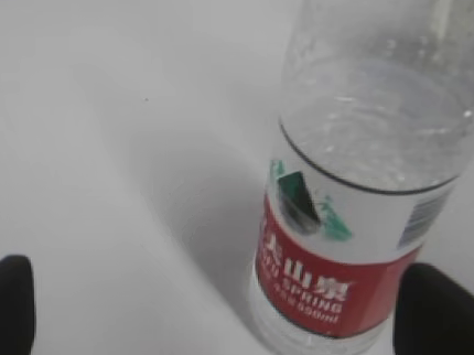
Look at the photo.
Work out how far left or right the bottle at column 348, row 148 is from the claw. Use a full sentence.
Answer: The left-right offset of the bottle at column 348, row 148 with respect to the end effector is 3.8 cm to the right.
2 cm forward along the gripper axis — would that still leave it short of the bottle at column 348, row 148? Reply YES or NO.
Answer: YES.
